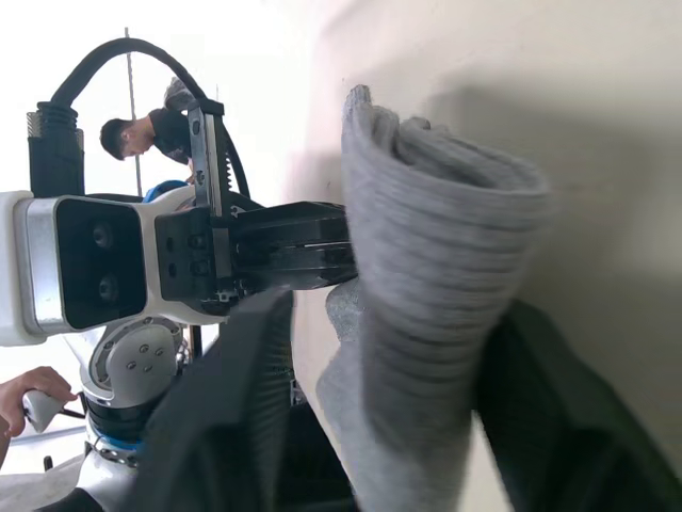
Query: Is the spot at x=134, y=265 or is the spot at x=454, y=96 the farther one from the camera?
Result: the spot at x=134, y=265
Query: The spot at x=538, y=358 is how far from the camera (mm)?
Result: 61 mm
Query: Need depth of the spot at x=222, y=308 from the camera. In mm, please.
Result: 170 mm
